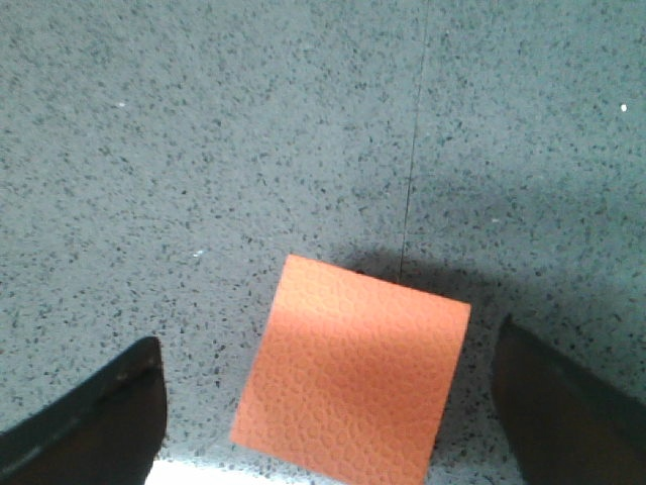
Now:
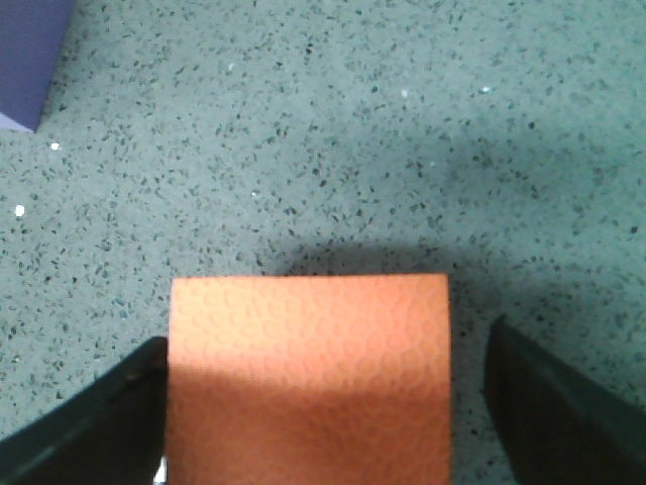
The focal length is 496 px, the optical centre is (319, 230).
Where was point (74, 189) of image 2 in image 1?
out of view
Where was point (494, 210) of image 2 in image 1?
[106, 182]
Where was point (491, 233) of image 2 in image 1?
[101, 197]
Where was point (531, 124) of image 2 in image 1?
[138, 128]
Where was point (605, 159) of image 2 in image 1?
[176, 149]
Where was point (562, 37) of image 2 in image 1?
[166, 73]
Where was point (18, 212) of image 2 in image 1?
out of view
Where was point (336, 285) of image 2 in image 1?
moved
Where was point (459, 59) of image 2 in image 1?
[104, 86]
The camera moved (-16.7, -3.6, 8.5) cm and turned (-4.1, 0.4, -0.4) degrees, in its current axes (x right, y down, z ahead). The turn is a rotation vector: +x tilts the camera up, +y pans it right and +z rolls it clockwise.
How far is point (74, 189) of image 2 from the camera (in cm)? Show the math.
Same point in image 1: out of view, so can't triangulate
Depth by eye ≈ 18.6 cm
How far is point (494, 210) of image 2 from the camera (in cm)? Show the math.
Same point in image 1: (106, 182)
Lens distortion: small
Corrected for the turn = (106, 182) rotated by (4.1, -0.4, 0.4) degrees = (100, 144)
Parallax in x = 100 − 494 = -394 px
Pixels from centre = 100 − 319 = -219 px
Depth = (focal length × move right − pixels from centre × move ahead) / parallax = (496 × (-16.7) − (-219) × 8.5) / (-394) = (-8283.2 − (-1861.5)) / (-394) = -6421.7 / (-394) = 16.3 cm
